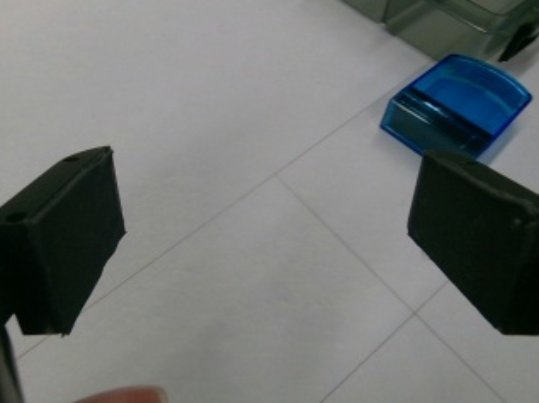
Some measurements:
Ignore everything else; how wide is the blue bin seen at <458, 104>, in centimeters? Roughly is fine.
approx. 6 centimeters
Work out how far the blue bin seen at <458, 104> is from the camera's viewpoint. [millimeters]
approx. 193 millimeters
